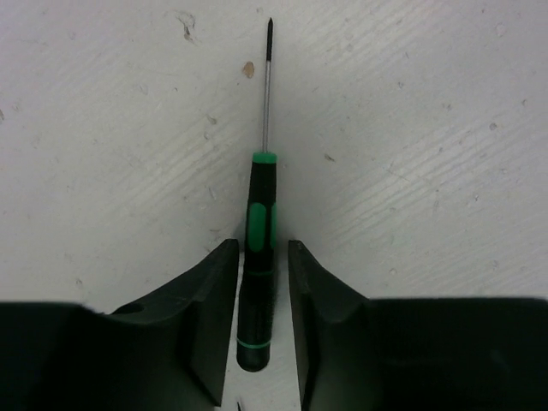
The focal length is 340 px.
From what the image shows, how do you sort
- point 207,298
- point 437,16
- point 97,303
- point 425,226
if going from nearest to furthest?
point 207,298 < point 437,16 < point 425,226 < point 97,303

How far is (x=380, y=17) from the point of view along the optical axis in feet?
0.38

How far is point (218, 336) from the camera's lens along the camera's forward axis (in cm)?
9.8

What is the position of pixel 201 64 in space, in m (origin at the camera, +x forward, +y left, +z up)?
(0.122, 0.028, 0.054)

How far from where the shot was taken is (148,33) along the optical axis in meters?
0.12

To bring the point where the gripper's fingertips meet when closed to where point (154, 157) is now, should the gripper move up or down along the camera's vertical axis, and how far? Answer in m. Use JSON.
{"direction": "up", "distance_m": 0.038}

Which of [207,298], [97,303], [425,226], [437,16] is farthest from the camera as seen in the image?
[97,303]

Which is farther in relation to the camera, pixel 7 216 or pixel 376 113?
pixel 7 216

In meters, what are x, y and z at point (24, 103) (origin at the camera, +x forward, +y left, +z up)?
(0.130, 0.099, 0.042)

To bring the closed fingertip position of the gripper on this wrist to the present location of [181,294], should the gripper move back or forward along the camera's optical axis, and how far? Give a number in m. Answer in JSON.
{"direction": "back", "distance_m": 0.064}

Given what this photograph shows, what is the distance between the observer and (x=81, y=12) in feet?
0.39

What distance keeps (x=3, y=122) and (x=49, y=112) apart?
0.02 meters

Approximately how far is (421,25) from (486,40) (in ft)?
0.08

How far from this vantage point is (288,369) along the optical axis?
0.17m

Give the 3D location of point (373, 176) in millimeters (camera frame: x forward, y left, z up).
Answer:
(132, -39, 13)

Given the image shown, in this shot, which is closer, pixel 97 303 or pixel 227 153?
pixel 227 153

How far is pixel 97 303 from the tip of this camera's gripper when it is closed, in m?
0.09

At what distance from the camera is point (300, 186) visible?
0.14m

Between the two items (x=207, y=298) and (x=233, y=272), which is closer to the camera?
(x=207, y=298)

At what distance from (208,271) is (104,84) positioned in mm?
84

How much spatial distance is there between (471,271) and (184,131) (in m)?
0.13

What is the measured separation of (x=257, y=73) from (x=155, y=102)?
0.04 m

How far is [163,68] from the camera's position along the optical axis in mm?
123

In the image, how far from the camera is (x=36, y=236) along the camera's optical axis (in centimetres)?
14.9

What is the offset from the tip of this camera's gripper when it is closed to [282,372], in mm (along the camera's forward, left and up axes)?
(17, -9, -65)

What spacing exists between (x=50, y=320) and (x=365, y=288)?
0.13 metres

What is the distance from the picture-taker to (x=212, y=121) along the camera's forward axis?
0.13m
